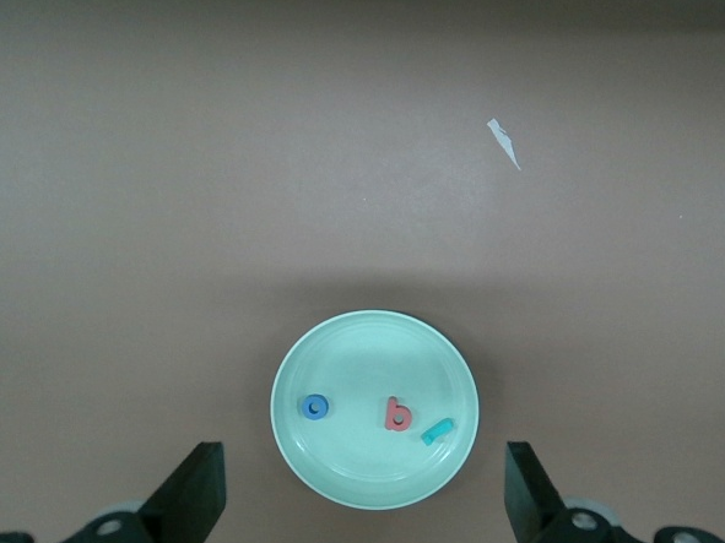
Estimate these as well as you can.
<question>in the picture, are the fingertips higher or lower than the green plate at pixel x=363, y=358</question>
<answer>lower</answer>
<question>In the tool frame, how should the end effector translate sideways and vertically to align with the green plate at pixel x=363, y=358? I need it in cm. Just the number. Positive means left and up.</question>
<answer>[2.2, -4.9]</answer>
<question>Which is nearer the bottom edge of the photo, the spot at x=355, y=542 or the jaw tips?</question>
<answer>the spot at x=355, y=542</answer>
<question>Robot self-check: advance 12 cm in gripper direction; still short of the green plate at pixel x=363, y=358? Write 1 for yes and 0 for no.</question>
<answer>1</answer>
